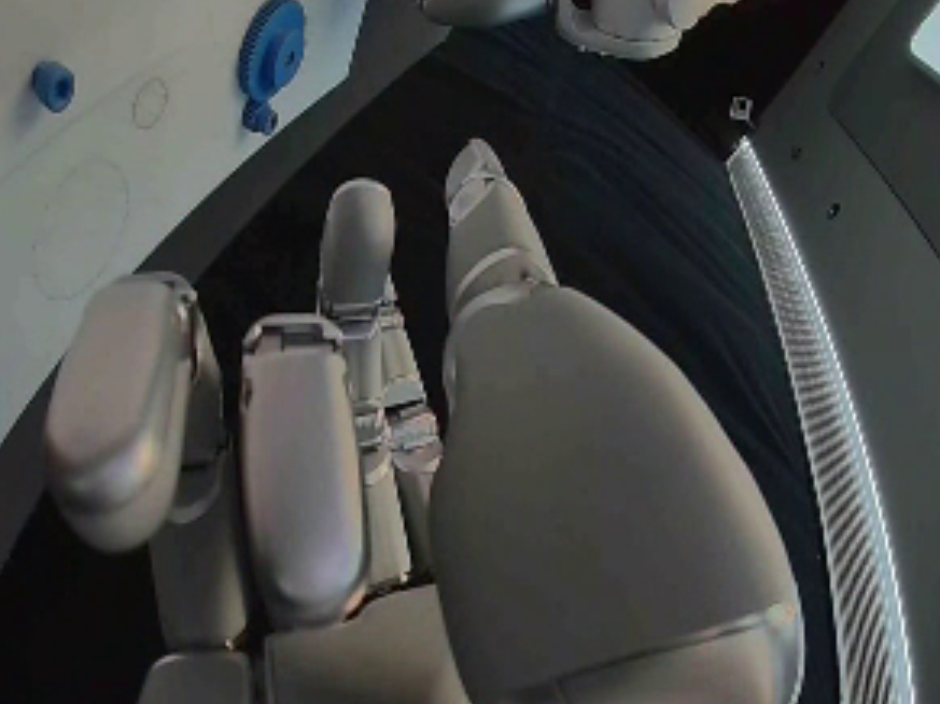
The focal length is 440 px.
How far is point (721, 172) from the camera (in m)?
2.640
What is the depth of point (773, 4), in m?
2.301
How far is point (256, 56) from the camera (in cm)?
23.1
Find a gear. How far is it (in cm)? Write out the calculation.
Pixel: (276, 43)
Endpoints: (243, 120), (293, 1)
Apparent size = √((293 − 243)² + (120 − 1)²) = 129 px
Physical size ≈ 7.5 cm
Depth = focal length × physical size / apparent size = 440 × 7.5 / 129 = 25.6 cm
